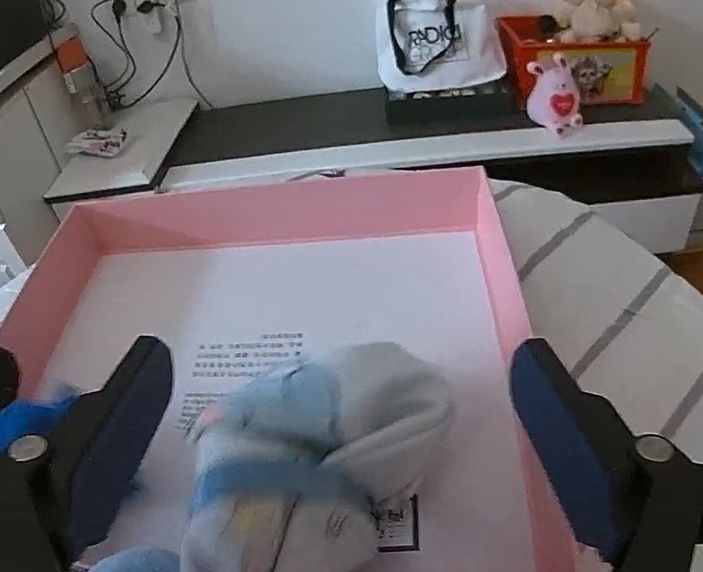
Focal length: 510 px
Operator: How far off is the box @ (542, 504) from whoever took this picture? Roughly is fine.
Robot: 180mm
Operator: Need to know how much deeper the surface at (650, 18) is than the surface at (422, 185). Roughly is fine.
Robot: 739mm
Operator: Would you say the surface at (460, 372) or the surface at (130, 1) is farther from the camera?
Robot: the surface at (130, 1)
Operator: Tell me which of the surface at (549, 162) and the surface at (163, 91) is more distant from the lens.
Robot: the surface at (163, 91)
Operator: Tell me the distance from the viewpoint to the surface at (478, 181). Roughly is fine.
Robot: 303mm
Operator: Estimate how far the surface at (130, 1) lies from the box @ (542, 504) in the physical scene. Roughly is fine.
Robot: 1327mm
